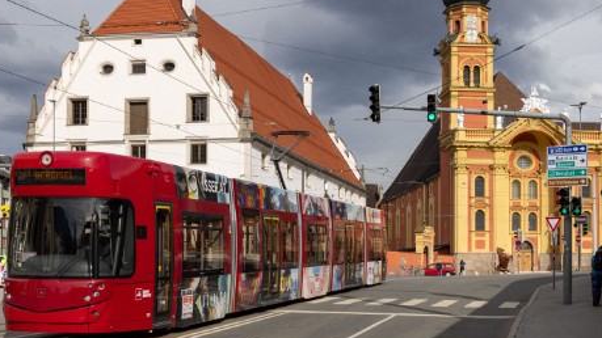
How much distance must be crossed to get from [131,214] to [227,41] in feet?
155

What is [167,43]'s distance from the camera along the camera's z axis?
52.0 m

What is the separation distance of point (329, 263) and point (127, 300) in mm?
14366

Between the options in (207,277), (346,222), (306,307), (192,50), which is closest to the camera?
(207,277)

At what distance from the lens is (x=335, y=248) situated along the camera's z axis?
2953 centimetres

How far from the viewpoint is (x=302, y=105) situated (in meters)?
78.8

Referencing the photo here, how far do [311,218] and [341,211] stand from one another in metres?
3.98

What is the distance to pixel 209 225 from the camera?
18.3 m

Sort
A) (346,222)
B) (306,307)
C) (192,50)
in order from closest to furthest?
(306,307) → (346,222) → (192,50)

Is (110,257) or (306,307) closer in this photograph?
(110,257)

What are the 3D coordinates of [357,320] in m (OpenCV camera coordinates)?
(1.25, 3.36, 20.11)

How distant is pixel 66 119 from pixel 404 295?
97.1ft

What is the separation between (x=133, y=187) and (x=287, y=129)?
48230mm

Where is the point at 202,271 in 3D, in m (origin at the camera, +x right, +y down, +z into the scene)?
(-1.93, 2.02, 17.88)

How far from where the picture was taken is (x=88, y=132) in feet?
174

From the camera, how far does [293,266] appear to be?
24571 mm

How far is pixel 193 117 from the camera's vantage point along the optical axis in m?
52.2

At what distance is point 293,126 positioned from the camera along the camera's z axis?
66830 mm

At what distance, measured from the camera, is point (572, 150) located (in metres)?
24.9

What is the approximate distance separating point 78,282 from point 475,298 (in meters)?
18.1

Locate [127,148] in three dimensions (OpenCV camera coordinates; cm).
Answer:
(-1001, -118, 5280)

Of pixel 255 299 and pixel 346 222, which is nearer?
pixel 255 299

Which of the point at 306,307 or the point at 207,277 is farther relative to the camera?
the point at 306,307
